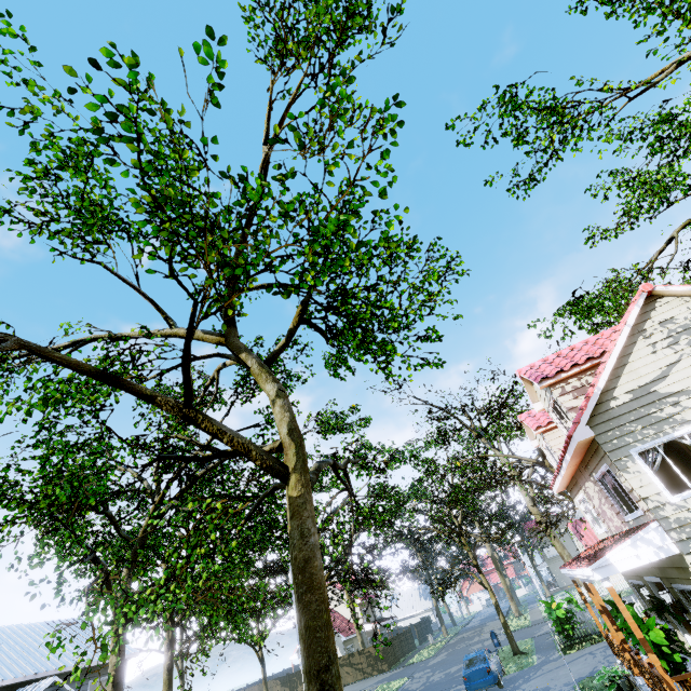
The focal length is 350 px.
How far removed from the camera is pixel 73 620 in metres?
25.0

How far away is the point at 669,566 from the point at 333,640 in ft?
33.1

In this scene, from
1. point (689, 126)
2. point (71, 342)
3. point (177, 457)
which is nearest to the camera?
point (177, 457)

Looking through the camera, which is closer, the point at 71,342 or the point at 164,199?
the point at 164,199

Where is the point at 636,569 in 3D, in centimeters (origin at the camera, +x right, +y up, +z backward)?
(995, -766, -1181)

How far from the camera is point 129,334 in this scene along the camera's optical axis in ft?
30.9

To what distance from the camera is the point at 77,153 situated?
624 cm

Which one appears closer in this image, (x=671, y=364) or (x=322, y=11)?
(x=322, y=11)

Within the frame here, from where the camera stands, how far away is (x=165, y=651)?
17.5 metres

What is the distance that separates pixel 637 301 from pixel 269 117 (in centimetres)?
1206

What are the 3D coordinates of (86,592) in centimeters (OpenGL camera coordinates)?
(-677, -646, -905)

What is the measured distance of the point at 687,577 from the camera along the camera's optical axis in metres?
8.34

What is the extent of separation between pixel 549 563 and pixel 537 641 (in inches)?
1426

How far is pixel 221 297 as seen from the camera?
226 inches

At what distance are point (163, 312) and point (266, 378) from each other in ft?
12.9

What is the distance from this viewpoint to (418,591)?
197ft

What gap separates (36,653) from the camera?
1977 cm

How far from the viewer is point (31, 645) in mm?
20547

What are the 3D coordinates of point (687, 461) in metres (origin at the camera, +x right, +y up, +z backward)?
(11.21, -3.81, -11.34)

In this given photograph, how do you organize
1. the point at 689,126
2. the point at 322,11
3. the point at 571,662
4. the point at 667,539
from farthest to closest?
the point at 689,126 > the point at 571,662 > the point at 667,539 > the point at 322,11

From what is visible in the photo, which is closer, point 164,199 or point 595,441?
point 164,199

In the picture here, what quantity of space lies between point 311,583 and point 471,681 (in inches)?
744

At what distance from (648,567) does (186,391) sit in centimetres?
1420
